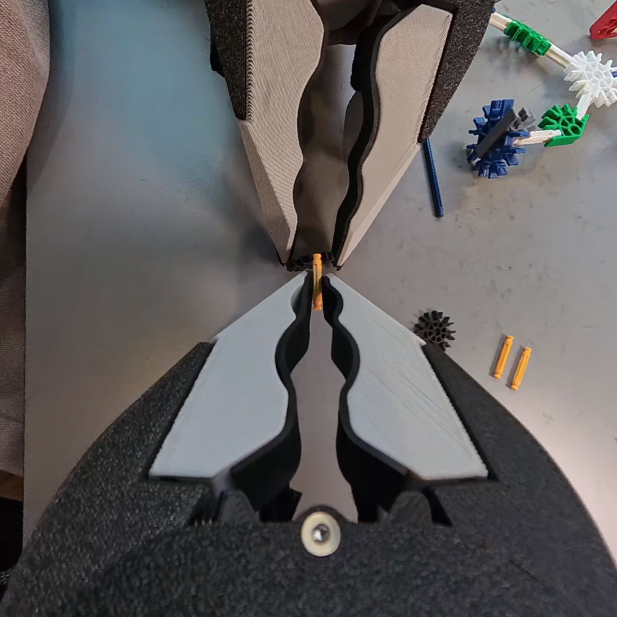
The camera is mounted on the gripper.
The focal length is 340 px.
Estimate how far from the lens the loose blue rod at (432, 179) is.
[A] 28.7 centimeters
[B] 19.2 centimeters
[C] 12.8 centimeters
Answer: B
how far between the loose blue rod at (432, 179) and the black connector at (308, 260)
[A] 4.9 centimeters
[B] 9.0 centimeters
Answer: B
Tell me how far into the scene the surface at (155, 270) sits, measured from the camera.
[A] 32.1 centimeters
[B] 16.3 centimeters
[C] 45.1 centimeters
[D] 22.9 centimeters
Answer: B
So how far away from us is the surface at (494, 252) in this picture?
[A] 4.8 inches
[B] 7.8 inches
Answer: B
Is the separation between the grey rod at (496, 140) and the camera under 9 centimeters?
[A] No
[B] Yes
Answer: A
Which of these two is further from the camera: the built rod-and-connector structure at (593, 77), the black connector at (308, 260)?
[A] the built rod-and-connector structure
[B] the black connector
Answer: A
